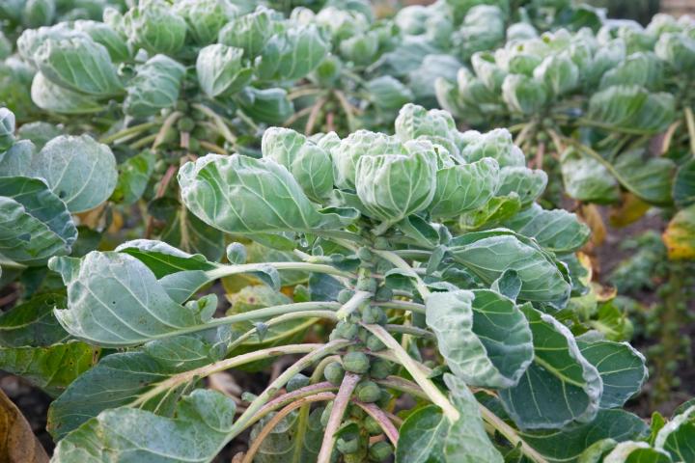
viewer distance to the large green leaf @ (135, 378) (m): 1.4
